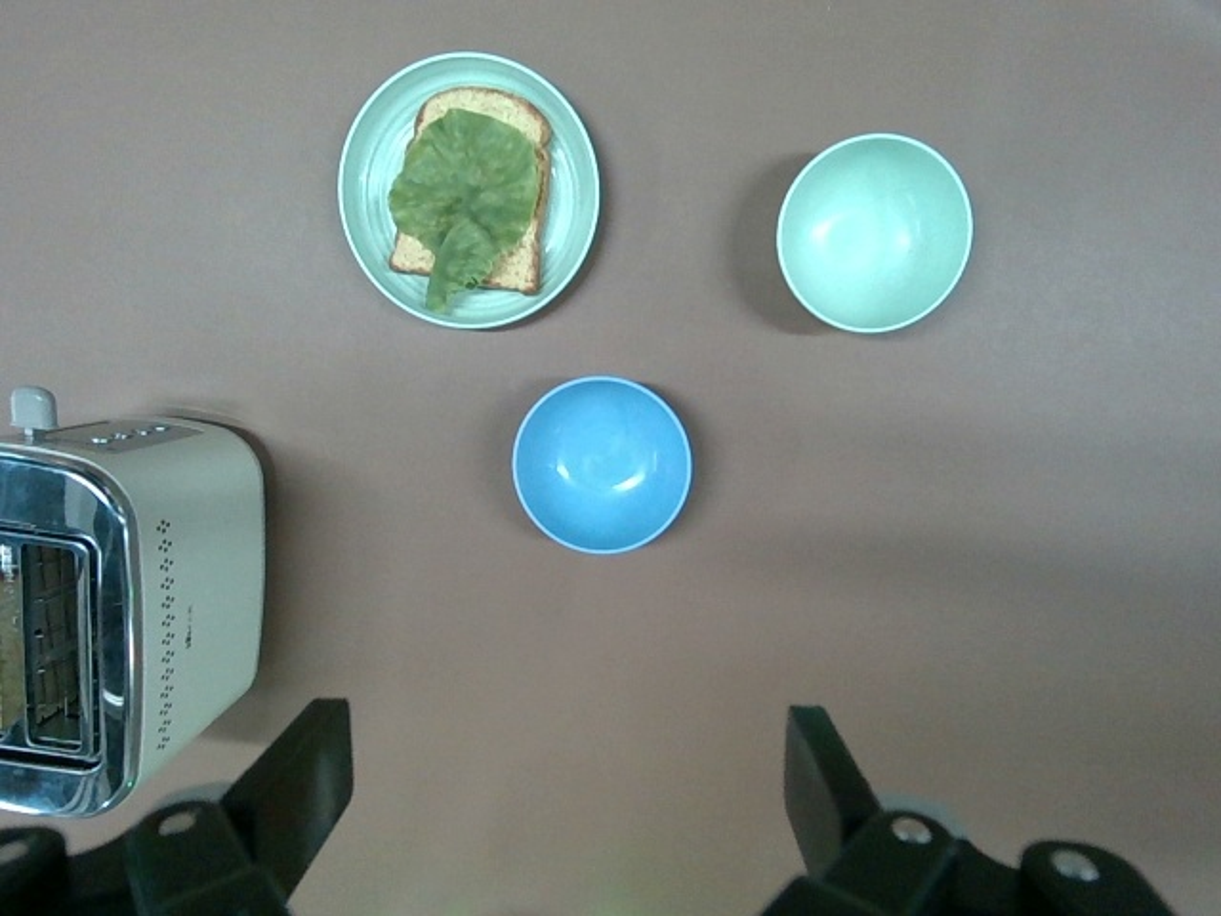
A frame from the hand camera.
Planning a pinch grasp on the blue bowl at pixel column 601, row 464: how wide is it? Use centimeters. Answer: 14 cm.
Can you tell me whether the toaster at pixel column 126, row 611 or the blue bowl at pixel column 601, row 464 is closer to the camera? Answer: The toaster.
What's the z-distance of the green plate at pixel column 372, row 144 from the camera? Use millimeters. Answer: 562 mm.
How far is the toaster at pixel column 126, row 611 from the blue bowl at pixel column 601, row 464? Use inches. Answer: 13 in.
